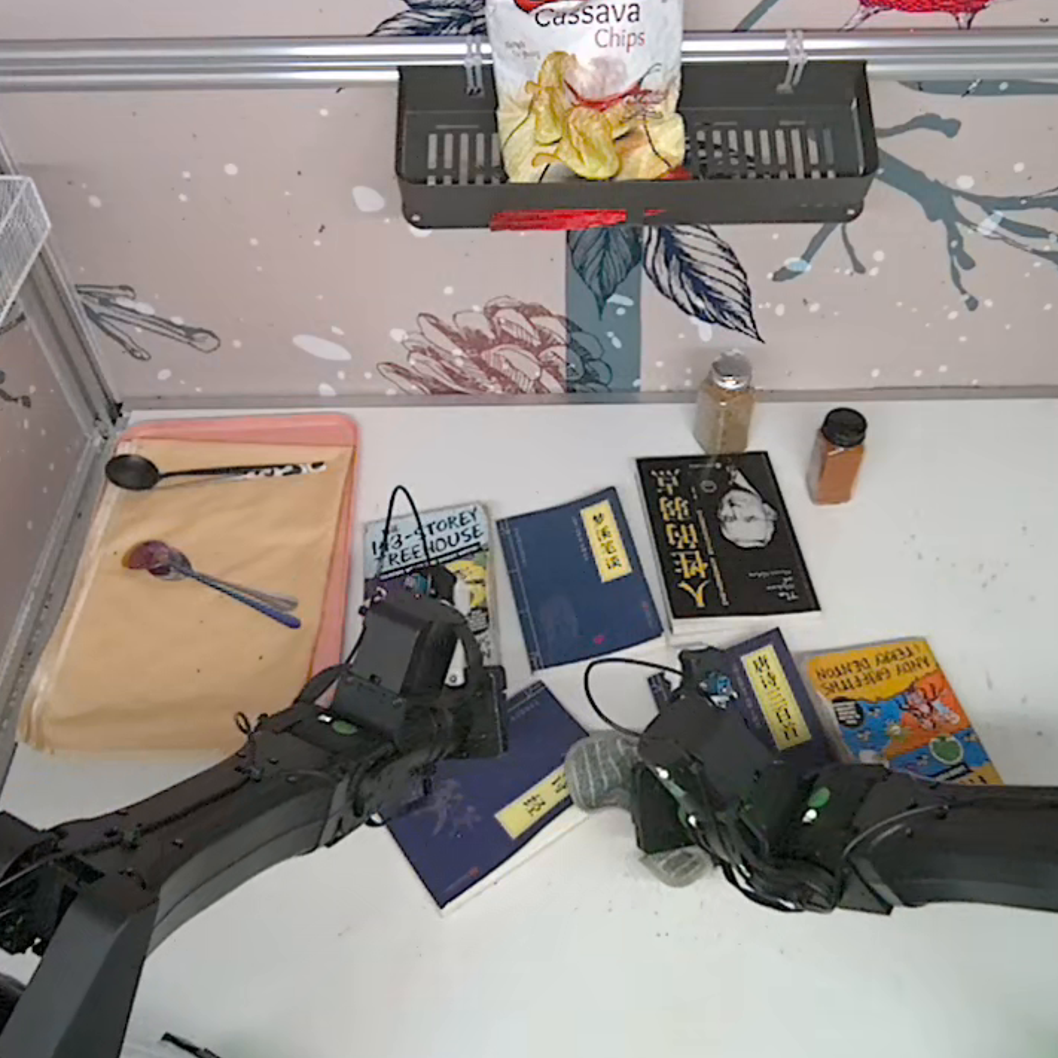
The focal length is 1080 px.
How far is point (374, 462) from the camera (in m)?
1.19
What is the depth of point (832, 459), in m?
1.09
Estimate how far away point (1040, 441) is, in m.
1.21
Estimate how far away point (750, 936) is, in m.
0.85
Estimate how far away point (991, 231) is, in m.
1.15
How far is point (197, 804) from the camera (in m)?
0.55
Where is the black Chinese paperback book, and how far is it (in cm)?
(726, 543), 108.5 cm
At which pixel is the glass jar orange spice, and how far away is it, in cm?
(837, 456), 108.4 cm
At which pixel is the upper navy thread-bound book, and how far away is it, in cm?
(575, 569), 107.3 cm
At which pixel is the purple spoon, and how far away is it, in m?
(155, 557), 1.085 m
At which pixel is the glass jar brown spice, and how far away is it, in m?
(728, 393), 1.120 m
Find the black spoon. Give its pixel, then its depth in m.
(131, 470), 1.156 m
